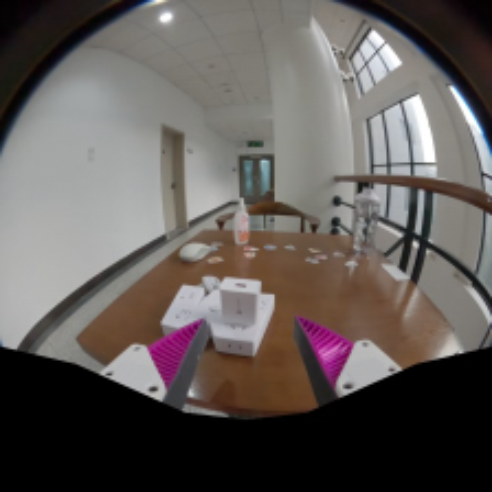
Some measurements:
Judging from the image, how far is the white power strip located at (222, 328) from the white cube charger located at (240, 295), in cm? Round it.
Around 5 centimeters.
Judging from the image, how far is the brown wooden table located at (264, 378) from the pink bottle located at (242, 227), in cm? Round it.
Around 47 centimeters.
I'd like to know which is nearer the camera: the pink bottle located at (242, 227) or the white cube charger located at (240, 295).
The white cube charger.
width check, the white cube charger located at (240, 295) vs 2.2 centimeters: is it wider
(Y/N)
Y.
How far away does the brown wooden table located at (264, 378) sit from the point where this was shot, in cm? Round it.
Around 17 centimeters.
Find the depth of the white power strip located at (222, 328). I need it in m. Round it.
Around 0.22 meters.
